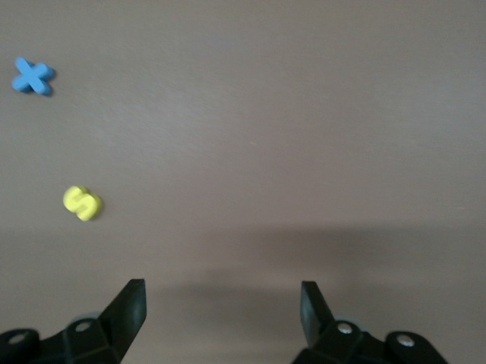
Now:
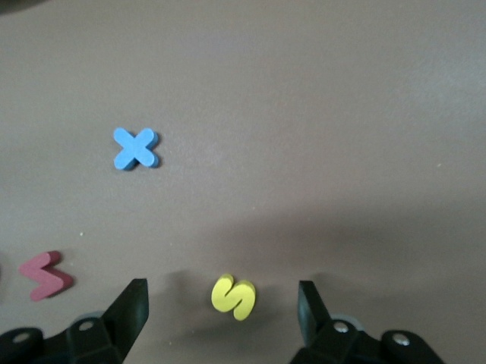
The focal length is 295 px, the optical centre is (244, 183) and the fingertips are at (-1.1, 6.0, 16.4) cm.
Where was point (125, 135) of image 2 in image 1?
[25, 64]
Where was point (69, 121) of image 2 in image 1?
out of view
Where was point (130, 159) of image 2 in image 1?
[25, 84]
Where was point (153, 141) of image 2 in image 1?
[47, 74]
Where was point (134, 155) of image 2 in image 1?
[29, 81]
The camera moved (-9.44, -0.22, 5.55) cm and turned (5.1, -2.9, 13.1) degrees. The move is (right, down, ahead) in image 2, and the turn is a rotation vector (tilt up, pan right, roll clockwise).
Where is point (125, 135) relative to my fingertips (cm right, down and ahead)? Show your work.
Match in image 1: (25, 64)
Lens distortion: small
With the camera's turn undone = (25, 64) rotated by (-5.1, 2.9, -13.1) degrees = (35, 144)
Disparity in x = 35 - 125 = -90 px
Pixels from centre = 35 - 244 = -209 px
Depth = (focal length * move right - pixels from centre * move ahead) / disparity = (295 * (-9.44) - (-209) * 5.55) / (-90) = (-2784.8 - (-1159.95)) / (-90) = -1624.85 / (-90) = 18.1 cm
Right of the camera = (x - centre x) * depth / focal length = (125 - 244) * 18.1 / 295 = -7.3 cm
Down from the camera = (y - centre y) * depth / focal length = (135 - 183) * 18.1 / 295 = -2.9 cm
Offset = (right, down, depth) - fingertips = (-7.3, -2.9, 18.1) - (-1.1, 6.0, 16.4) = (-6.2, -8.9, 1.7) cm
Between the fingers? no
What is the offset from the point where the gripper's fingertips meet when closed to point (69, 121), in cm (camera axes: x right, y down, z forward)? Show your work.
Match in image 1: out of view, so can't triangulate
Depth ~ 18.4 cm
Right of the camera ~ -11.1 cm
Down from the camera ~ -3.9 cm
Offset = (right, down, depth) - fingertips = (-11.1, -3.9, 18.4) - (-1.1, 6.0, 16.4) = (-10.0, -9.9, 2.0) cm
Between the fingers? no
